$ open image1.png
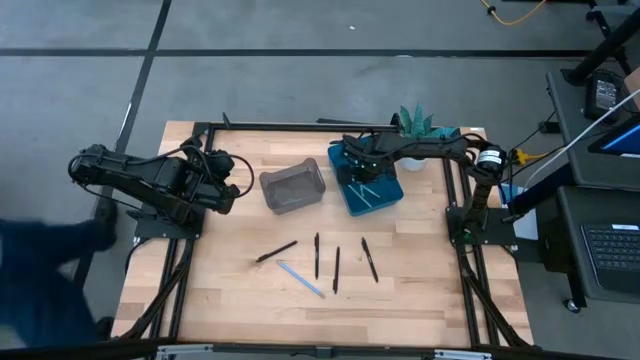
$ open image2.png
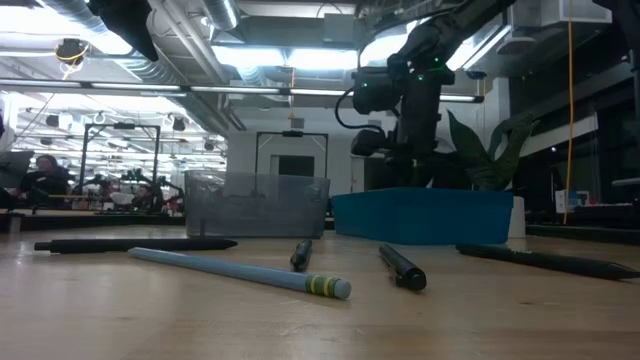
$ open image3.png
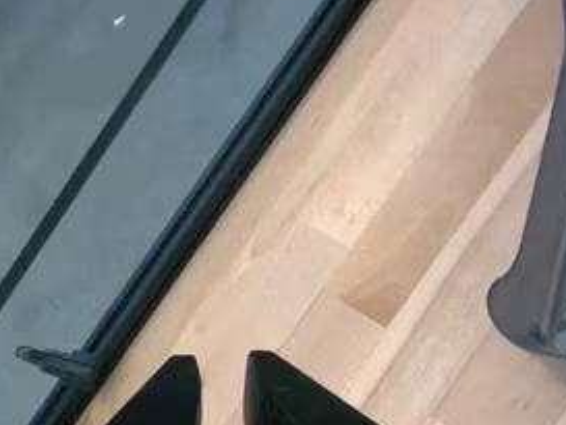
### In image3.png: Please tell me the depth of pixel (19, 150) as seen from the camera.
219.6 cm

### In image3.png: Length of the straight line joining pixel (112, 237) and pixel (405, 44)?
144.8 cm

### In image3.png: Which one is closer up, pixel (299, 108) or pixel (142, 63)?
Pixel (299, 108)

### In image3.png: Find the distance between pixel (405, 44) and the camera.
47.0 cm

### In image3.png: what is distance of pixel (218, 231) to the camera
47.2 cm

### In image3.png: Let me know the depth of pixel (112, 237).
180.1 cm

